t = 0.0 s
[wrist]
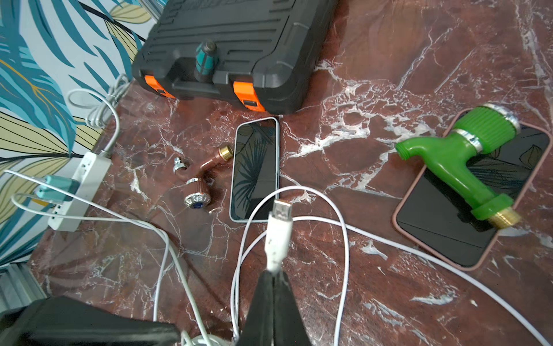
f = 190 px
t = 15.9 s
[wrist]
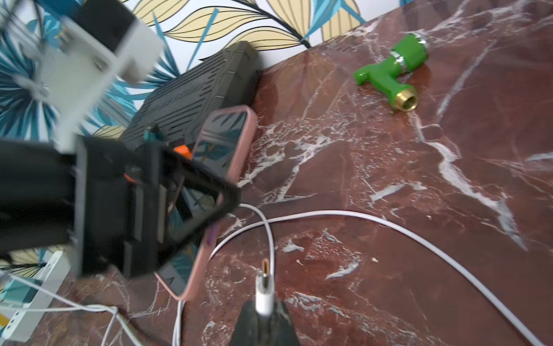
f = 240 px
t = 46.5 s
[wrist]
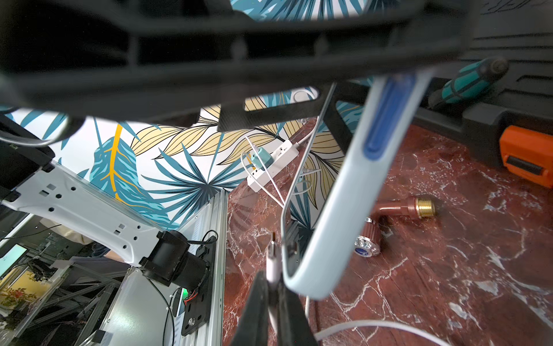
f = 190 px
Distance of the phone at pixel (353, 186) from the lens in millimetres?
49 mm.

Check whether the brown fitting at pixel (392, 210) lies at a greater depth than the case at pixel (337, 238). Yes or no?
Yes.

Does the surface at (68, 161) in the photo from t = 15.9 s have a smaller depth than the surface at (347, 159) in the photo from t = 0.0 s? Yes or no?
Yes.

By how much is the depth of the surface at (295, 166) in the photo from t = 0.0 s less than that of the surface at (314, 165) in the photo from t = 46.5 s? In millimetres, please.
163 mm.

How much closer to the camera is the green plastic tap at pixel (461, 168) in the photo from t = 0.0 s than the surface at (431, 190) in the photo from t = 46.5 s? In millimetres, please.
63 mm.

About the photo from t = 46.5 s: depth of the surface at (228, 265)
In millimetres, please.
432 mm.

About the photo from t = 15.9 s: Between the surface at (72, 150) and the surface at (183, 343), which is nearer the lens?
The surface at (72, 150).

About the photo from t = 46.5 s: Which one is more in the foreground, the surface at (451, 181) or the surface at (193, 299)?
The surface at (451, 181).

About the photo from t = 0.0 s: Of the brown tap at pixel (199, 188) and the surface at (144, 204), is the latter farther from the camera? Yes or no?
Yes.

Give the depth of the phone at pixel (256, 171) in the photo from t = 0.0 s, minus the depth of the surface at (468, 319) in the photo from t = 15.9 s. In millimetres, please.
119 mm.

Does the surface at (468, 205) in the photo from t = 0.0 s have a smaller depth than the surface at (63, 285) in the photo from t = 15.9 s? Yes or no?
Yes.

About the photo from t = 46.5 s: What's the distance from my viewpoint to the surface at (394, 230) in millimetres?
248 mm.

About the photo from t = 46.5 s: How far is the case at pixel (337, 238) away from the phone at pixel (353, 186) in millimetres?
14 mm.

